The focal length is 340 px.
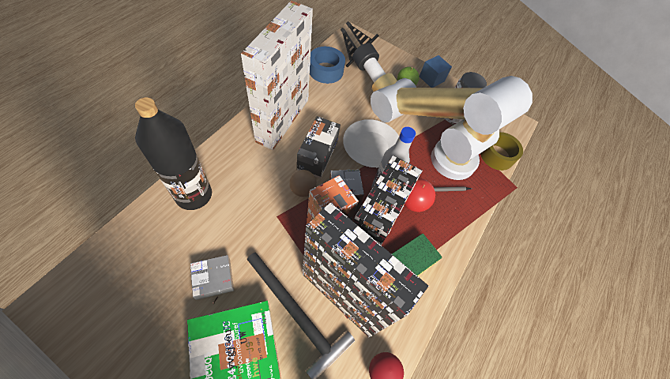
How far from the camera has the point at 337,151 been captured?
36.97 inches

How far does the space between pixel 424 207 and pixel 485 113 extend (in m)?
0.25

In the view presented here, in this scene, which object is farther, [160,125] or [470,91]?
[470,91]

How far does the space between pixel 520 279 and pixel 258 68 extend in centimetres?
175.2

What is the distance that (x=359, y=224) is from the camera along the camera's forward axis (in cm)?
62.5

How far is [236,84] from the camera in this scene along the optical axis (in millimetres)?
2271

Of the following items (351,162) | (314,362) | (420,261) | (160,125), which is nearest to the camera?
(160,125)

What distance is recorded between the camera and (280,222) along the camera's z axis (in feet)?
2.68

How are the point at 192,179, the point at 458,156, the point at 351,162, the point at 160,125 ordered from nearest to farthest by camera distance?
the point at 160,125
the point at 192,179
the point at 458,156
the point at 351,162

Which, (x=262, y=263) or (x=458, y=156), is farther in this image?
(x=458, y=156)

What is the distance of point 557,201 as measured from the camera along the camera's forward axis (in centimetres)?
207.6

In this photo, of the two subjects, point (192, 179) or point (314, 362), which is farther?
point (192, 179)

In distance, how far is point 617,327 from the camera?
1.73 meters

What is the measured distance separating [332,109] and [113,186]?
144.8 cm

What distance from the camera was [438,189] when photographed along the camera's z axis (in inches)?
35.36

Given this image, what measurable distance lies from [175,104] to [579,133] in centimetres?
273.4

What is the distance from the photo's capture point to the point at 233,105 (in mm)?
2182

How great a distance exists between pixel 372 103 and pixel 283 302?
613 mm

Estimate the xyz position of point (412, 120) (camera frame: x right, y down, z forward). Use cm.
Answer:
(23.4, -20.8, 102.4)

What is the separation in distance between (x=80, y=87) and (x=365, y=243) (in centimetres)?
241.0

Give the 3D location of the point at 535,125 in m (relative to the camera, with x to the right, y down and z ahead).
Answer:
(0.628, -0.199, 1.066)

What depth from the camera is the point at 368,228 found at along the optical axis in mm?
618

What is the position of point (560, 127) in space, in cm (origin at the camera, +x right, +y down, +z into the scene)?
(158.6, -43.6, 239.1)
